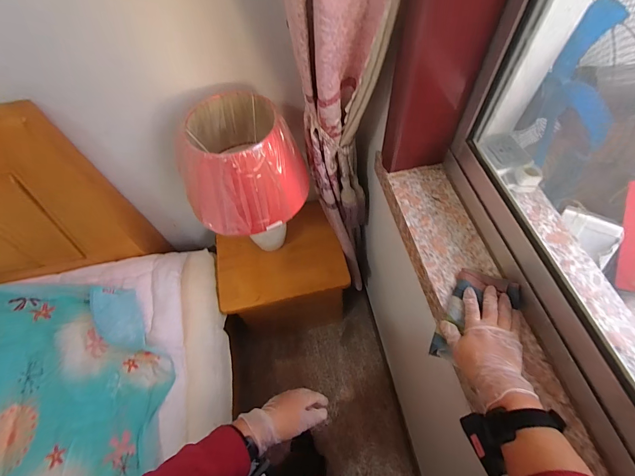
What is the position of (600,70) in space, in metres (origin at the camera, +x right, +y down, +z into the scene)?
(0.493, -0.292, 0.543)

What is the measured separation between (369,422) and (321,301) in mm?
469

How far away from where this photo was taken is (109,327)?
80.3 cm

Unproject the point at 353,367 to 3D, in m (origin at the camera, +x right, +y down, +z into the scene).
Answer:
(0.141, 0.505, 1.217)

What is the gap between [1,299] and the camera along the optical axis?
0.88 metres

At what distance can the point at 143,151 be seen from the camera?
0.92 metres

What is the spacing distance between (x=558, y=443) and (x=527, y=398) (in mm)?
50

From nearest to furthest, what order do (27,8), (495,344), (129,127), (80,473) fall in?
(495,344), (27,8), (80,473), (129,127)

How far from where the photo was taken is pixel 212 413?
76.0 centimetres

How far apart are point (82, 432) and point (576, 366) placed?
0.99 m

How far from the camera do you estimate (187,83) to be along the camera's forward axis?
0.87 metres

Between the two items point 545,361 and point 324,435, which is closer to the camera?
point 545,361

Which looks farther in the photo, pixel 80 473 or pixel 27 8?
pixel 80 473

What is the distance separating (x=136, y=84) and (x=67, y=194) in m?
0.33

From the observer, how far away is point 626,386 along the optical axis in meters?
0.37

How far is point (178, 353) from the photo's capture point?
810 mm

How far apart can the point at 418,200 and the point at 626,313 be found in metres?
0.38

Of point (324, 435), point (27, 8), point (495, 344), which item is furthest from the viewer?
point (324, 435)

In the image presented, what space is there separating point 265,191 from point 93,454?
2.359 ft

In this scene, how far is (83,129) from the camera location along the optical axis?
778 mm

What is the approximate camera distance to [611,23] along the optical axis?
0.50 meters

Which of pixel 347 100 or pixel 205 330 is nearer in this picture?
pixel 347 100

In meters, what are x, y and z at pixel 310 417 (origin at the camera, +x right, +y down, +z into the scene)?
(-0.011, 0.285, 0.496)
